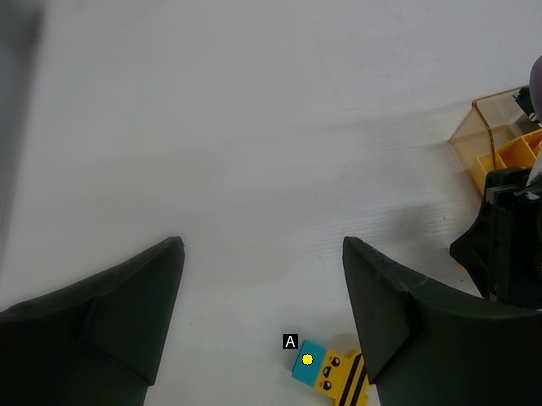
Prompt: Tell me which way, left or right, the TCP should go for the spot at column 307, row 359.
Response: Right.

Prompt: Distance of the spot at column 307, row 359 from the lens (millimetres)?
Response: 268 millimetres.

